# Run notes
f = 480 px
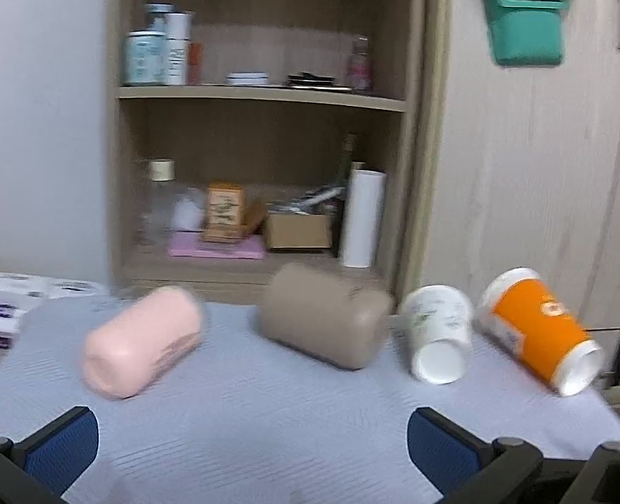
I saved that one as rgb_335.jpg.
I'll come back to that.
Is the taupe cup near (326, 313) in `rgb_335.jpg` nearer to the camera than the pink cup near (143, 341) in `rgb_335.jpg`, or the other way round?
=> The pink cup
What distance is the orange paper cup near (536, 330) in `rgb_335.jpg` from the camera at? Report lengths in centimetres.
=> Approx. 45.0 cm
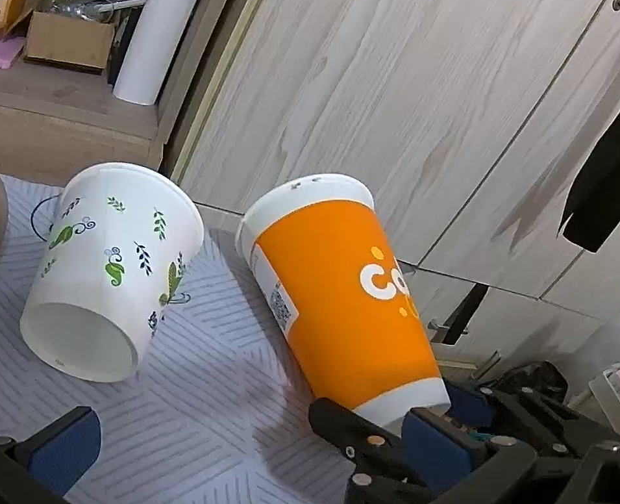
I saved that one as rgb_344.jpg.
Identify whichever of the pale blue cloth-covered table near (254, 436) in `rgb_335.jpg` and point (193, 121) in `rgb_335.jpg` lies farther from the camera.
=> Point (193, 121) in `rgb_335.jpg`
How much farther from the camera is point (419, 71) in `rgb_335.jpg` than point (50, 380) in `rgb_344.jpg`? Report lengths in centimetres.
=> 55.4 cm
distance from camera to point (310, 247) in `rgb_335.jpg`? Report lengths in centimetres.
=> Approx. 92.3 cm
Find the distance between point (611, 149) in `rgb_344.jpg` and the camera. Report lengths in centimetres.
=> Approx. 55.4 cm
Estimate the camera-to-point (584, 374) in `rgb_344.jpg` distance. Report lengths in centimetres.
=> Approx. 110.5 cm
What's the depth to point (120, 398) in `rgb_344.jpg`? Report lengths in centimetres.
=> Approx. 19.1 cm
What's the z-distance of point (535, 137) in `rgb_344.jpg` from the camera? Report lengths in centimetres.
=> Approx. 61.8 cm
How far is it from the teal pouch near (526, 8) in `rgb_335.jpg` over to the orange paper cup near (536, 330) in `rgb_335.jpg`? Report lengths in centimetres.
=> Approx. 48.5 cm
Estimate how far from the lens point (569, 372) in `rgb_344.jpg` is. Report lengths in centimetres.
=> Approx. 114.3 cm
